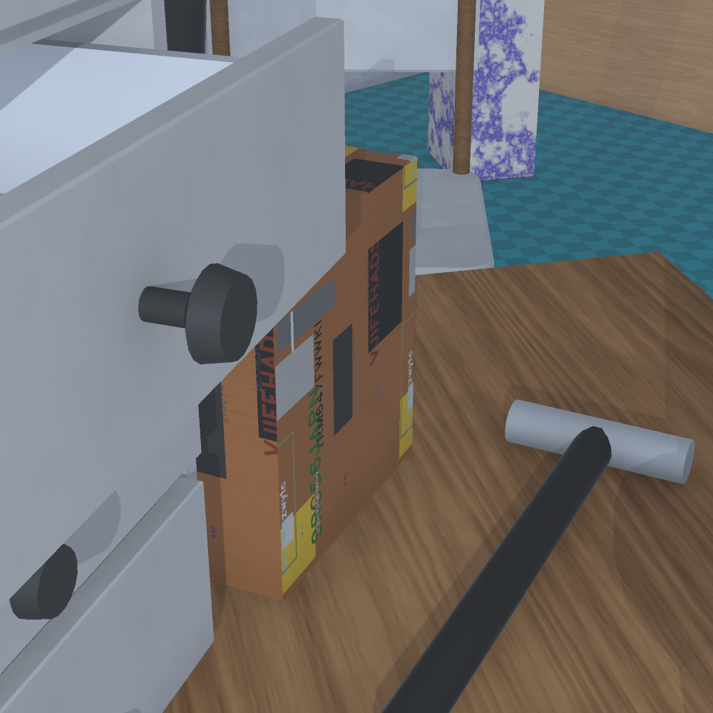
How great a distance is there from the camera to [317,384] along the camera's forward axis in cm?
66.3

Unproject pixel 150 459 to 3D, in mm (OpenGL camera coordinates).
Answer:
(-84, -42, -537)

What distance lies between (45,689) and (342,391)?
0.844 feet

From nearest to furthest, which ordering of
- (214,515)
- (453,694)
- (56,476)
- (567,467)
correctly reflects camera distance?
(56,476) < (453,694) < (214,515) < (567,467)

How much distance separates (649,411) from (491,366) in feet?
0.381

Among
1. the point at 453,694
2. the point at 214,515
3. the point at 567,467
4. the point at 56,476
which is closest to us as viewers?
the point at 56,476

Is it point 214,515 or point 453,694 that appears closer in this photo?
point 453,694

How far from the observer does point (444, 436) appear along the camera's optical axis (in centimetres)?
82.6

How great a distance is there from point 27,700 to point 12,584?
0.171 m

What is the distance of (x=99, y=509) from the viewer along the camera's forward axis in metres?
0.502

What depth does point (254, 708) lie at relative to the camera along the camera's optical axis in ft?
1.994

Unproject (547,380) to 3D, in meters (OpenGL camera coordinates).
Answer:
(0.129, -0.016, -0.893)

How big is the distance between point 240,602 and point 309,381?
0.403ft

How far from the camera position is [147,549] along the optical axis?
0.548 m

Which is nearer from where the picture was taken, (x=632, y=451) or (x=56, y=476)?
(x=56, y=476)

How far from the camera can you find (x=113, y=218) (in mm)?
339

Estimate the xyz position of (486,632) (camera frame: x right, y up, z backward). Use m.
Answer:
(0.062, -0.131, -0.624)

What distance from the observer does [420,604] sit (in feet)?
2.216

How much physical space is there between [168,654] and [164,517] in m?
0.066

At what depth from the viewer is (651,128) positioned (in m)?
3.859

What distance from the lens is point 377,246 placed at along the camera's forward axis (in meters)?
0.699

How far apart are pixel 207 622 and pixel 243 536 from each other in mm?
61
